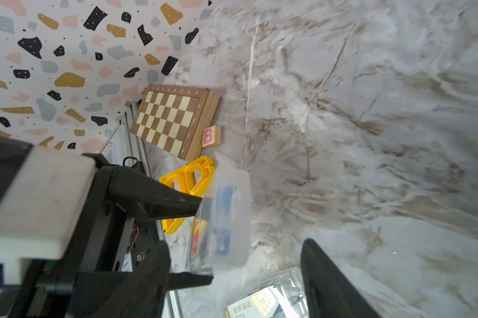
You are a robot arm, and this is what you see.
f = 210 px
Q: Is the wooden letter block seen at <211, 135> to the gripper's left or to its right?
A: left
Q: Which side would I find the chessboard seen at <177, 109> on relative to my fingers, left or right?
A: left
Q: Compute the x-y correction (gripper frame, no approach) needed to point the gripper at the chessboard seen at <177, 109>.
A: 11.3 centimetres left, 6.0 centimetres down
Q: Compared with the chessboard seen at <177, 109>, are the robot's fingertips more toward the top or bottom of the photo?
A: bottom
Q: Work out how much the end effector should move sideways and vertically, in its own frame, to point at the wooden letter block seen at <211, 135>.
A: 4.2 centimetres left, 7.5 centimetres down
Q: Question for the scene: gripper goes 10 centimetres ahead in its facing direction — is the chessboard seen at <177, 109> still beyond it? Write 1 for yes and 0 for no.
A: 1
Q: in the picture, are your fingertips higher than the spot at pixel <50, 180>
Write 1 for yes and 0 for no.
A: 0
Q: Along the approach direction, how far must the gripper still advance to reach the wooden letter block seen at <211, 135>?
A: 24.2 centimetres
